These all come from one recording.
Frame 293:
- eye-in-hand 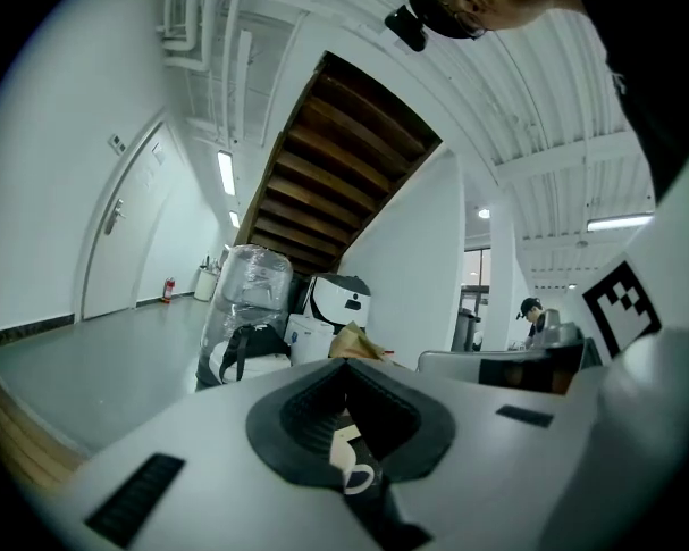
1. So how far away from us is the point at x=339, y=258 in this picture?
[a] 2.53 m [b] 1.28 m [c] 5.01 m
[a] 2.53 m
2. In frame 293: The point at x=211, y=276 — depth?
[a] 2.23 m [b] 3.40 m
[b] 3.40 m
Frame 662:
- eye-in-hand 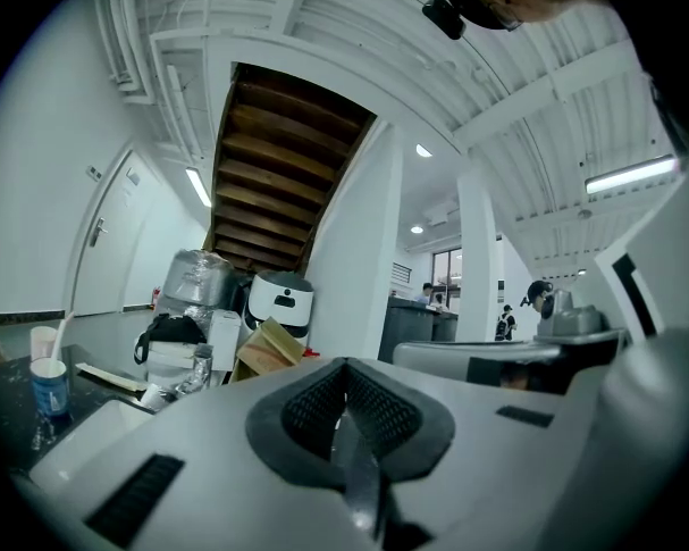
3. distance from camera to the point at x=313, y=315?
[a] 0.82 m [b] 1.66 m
[b] 1.66 m
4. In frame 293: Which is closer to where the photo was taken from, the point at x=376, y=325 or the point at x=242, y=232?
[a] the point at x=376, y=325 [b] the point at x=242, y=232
[a] the point at x=376, y=325
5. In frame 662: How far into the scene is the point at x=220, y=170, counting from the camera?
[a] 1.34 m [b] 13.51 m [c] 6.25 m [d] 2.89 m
[a] 1.34 m
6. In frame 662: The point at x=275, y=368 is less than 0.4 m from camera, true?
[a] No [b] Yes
[a] No
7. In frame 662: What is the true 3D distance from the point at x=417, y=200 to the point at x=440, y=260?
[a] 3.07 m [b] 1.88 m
[a] 3.07 m
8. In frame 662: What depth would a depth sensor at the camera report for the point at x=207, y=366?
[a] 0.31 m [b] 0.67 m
[a] 0.31 m
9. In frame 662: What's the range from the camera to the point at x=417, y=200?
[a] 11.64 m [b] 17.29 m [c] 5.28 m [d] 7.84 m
[c] 5.28 m
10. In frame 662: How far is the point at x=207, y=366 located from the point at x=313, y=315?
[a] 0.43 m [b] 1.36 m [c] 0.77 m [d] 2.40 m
[b] 1.36 m
